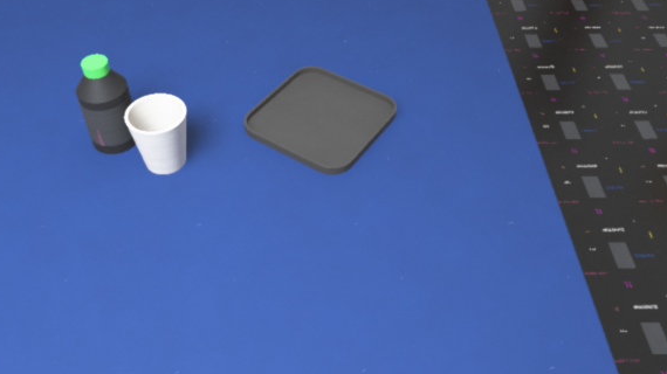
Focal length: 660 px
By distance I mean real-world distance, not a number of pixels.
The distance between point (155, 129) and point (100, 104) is 7.7 centimeters.
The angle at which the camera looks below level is 48°.
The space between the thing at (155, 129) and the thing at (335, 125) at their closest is 8.3 centimeters.
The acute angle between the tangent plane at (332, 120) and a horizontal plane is 0°.
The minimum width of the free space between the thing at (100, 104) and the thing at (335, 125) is 13.8 centimeters.
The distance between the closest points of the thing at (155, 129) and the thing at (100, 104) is 1.6 centimeters.
